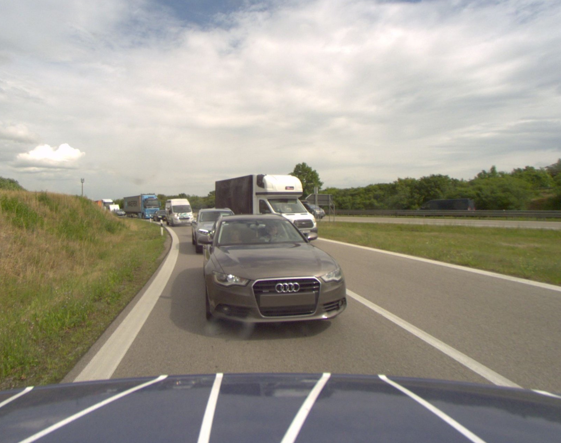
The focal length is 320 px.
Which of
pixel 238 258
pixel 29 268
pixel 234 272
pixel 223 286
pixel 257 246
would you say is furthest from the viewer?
pixel 29 268

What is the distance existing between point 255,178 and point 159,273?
8015 millimetres

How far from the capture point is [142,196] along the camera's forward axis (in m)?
48.9

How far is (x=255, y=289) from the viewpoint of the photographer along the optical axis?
3.66m

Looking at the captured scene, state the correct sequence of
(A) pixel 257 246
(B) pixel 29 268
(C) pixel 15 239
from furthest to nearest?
1. (C) pixel 15 239
2. (B) pixel 29 268
3. (A) pixel 257 246

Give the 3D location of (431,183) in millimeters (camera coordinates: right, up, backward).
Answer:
(24239, 6565, -59389)

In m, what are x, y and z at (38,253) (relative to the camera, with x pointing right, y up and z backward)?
(-8.18, -1.10, -9.29)

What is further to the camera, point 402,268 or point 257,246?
point 402,268

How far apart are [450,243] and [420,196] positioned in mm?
44200

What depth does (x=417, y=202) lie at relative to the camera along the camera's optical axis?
192 ft

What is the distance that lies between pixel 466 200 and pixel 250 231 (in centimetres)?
4528

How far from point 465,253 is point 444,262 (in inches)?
171

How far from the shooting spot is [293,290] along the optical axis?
3.71 m

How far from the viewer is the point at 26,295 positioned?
6.61 meters

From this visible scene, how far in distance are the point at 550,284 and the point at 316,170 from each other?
239ft

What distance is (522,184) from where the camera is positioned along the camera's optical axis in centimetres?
5368

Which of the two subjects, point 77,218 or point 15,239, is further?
point 77,218

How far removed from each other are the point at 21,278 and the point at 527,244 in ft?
70.5

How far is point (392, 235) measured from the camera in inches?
849

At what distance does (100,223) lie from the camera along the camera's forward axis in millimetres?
19485

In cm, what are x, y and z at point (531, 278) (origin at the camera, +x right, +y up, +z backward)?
(504, -117, -778)

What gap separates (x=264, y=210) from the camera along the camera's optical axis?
1547 cm

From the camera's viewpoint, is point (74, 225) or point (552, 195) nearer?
point (74, 225)
